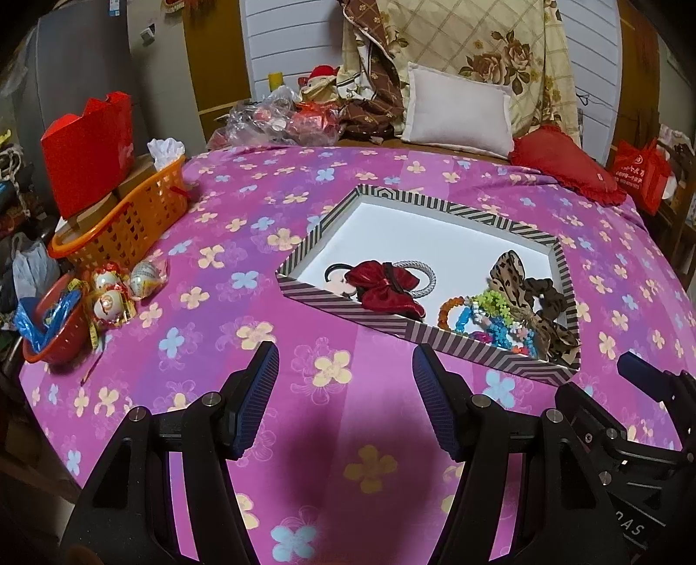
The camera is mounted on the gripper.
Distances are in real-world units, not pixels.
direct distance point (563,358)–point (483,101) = 944 millimeters
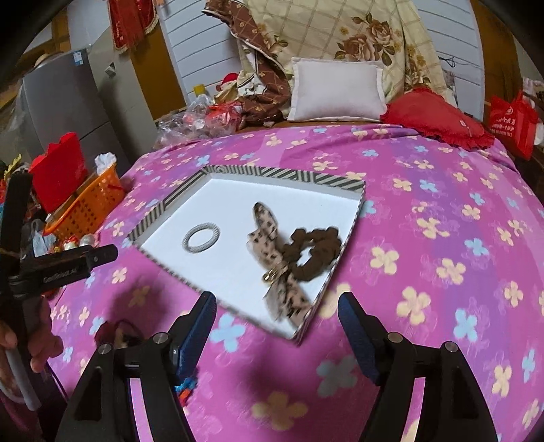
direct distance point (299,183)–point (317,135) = 249 millimeters
